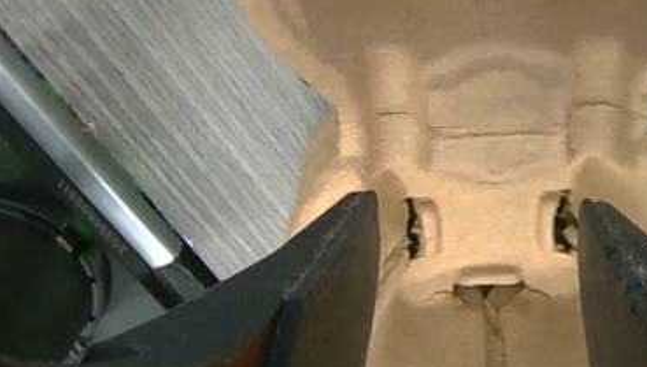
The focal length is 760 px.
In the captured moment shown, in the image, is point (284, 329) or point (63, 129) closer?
point (284, 329)

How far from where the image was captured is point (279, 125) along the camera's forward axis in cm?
26.1

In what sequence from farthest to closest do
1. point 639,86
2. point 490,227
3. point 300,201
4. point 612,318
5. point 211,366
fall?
point 490,227 → point 300,201 → point 639,86 → point 612,318 → point 211,366

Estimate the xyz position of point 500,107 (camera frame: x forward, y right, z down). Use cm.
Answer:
(16.1, 3.8, -1.6)

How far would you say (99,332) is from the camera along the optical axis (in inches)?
11.51

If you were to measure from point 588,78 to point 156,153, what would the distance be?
15.8 cm

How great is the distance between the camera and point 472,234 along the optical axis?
227mm

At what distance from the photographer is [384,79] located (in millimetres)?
165

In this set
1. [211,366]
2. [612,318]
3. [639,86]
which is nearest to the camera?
[211,366]

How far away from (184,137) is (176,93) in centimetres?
1.6

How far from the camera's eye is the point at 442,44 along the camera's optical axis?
16.0 centimetres

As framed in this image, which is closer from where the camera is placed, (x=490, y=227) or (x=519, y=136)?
(x=519, y=136)

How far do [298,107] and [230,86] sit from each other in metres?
0.02

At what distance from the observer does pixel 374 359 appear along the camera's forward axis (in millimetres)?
224

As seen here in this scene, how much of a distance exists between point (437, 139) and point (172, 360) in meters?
0.10

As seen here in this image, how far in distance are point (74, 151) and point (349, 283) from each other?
172 millimetres

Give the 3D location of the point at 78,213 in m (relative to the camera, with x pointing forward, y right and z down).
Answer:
(0.278, -0.080, 0.009)

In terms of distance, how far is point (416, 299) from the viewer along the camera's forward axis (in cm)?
24.1

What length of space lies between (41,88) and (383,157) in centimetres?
13.9

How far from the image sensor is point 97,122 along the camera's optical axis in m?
0.27

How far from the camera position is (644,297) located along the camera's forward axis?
0.292ft

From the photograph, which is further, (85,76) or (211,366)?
(85,76)

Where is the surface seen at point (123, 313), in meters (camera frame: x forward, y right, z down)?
(0.293, -0.068, 0.045)
